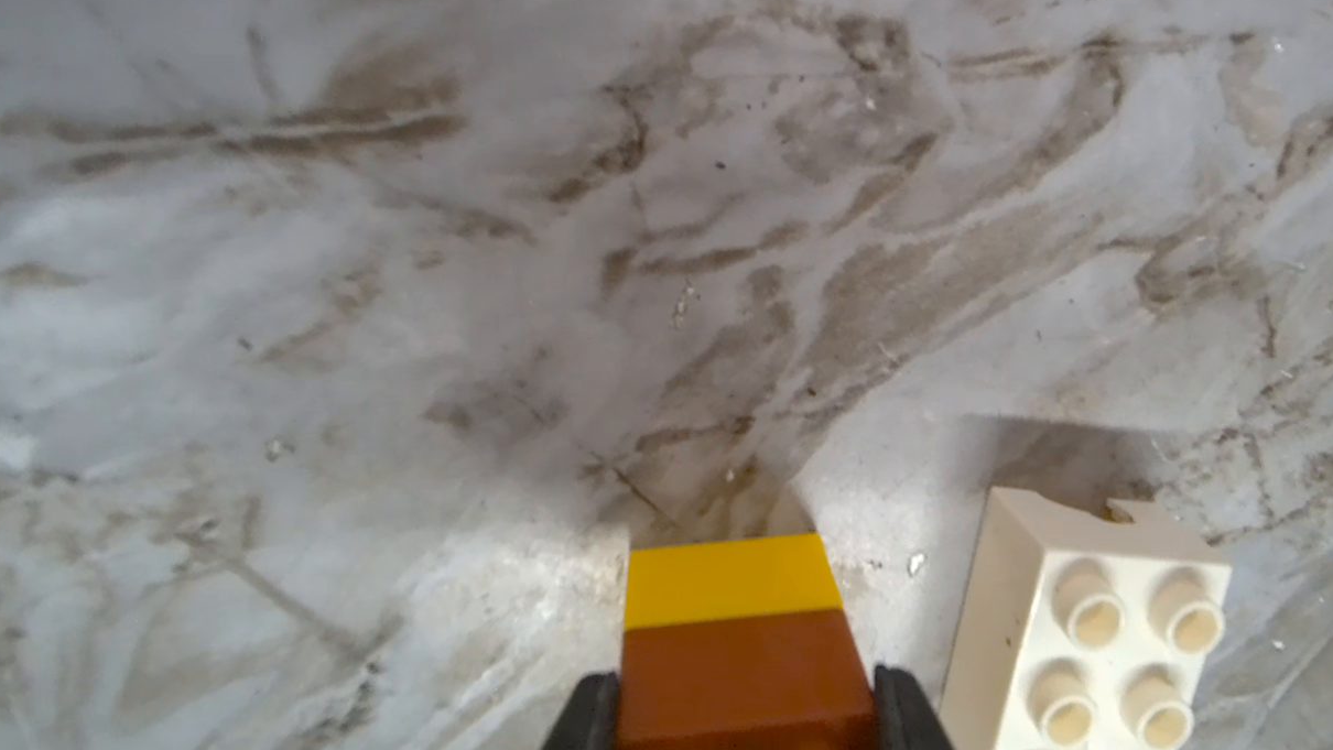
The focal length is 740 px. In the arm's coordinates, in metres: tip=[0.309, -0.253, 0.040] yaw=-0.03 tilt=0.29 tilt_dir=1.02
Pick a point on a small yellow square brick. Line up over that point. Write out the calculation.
Small yellow square brick: at (726, 579)
Spot straight below the gripper: (751, 712)
Gap right in the image ≈ 0.000 m
Gap up in the image ≈ 0.005 m
Image right, in the arm's axes = (cos(yaw), sin(yaw)) = (cos(-0.03), sin(-0.03)) = (1.000, -0.030)
Image up, in the arm's axes = (-sin(yaw), cos(yaw)) = (0.030, 1.000)
Move = gap right · image right + gap up · image up = 0.000 · (1.000, -0.030) + 0.005 · (0.030, 1.000) = (0.000, 0.005) m
Target = tip + move = (0.309, -0.253) + (0.000, 0.005) = (0.309, -0.248) m
Length of the move = √(0.000² + 0.005²) = 0.005 m
Lined up before the move (within 0.02 m)? 0.005 < 0.02, so yes
